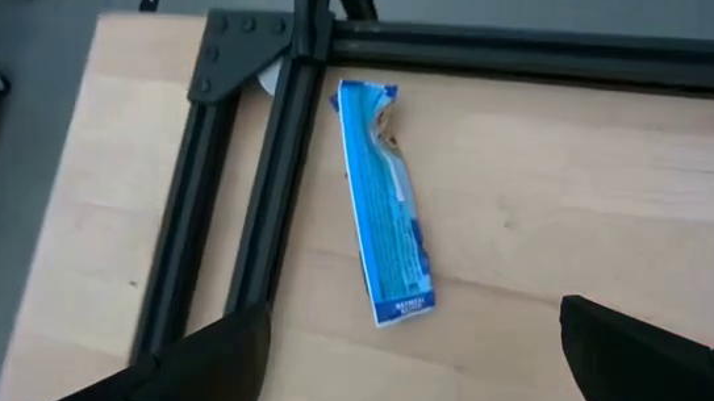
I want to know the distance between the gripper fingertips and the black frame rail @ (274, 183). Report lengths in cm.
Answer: 15.8 centimeters
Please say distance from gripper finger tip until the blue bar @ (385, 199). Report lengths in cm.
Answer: 11.7 centimeters
